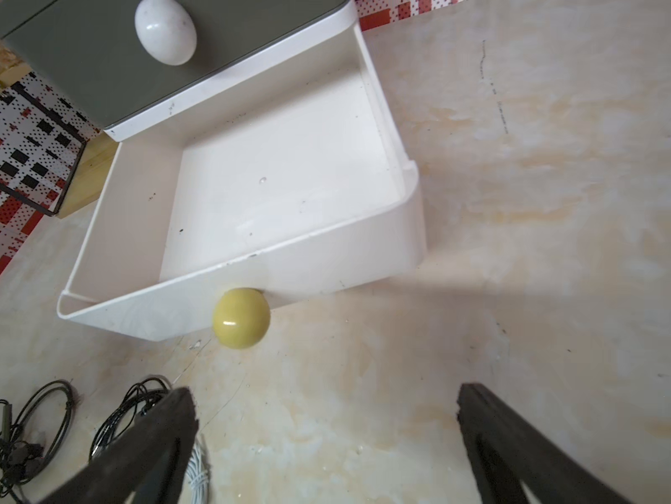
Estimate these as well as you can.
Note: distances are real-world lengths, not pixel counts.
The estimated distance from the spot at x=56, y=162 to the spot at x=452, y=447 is 85.4 cm.
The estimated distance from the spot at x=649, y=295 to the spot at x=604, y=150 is 11.3 cm.
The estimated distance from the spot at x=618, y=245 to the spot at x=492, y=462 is 19.2 cm.
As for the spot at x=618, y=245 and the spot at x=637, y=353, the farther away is the spot at x=618, y=245.
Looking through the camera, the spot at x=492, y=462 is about 8.7 cm away.
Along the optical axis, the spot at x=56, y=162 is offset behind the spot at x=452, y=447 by 41.6 cm.
